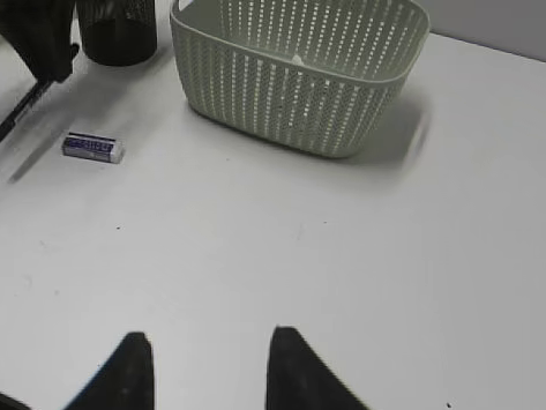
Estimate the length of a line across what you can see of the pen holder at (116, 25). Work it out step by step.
Actual span: about 7.5 cm
Edge pixels: (80, 33), (156, 33)
Span in the image = 156 - 80 = 76 px
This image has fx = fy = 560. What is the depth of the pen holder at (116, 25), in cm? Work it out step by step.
Depth = focal length * actual span / span in the image = 560 * 7.5 / 76 = 55.3 cm
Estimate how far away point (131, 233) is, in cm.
43.5
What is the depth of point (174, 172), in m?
0.480
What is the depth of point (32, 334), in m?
0.379
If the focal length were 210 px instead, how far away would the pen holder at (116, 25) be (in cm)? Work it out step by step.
Depth = focal length * actual span / span in the image = 210 * 7.5 / 76 = 20.7 cm
